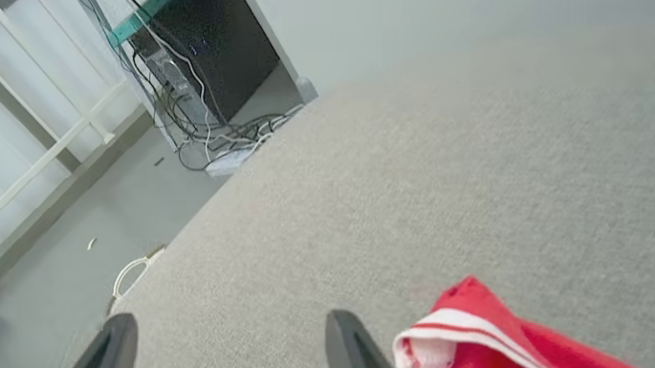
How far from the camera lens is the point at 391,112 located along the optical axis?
45.1 centimetres

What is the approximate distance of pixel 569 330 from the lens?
0.202 metres

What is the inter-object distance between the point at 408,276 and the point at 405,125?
17.8 cm

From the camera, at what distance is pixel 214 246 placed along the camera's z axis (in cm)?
41.9

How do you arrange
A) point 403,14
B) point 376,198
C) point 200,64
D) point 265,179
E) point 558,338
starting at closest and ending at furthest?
1. point 558,338
2. point 376,198
3. point 265,179
4. point 403,14
5. point 200,64

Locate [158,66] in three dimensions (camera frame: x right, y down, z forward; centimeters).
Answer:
(-52.1, -36.8, 143.4)

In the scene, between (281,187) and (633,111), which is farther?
(281,187)

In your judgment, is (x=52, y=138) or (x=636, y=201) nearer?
(x=636, y=201)

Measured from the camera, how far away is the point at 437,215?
0.298 metres

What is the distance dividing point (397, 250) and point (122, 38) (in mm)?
1296

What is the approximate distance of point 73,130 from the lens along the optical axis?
1.891 meters

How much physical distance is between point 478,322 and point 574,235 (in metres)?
0.102

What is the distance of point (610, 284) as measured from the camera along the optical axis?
0.211m

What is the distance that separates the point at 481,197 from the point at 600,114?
8.1 centimetres

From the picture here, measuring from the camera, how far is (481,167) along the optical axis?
1.037 ft

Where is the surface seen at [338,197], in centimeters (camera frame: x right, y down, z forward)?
(0.7, 1.1, 37.4)

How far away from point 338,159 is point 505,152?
0.483 feet

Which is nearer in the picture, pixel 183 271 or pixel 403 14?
pixel 183 271

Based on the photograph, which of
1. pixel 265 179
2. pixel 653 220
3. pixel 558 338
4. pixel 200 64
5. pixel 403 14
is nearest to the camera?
pixel 558 338

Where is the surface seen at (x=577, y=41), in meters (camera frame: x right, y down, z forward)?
(0.178, -0.102, 0.400)

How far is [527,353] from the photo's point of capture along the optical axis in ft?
0.488

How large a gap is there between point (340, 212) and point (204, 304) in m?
0.126

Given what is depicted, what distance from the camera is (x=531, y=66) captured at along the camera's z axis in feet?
1.312
